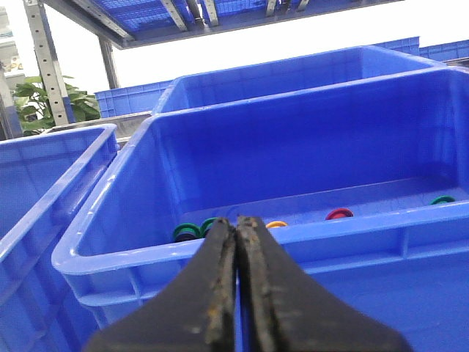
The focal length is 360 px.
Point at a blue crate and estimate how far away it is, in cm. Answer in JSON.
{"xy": [346, 65], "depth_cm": 79.5}
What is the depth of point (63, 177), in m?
0.349
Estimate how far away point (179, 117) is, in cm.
49.5
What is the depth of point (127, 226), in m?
0.326
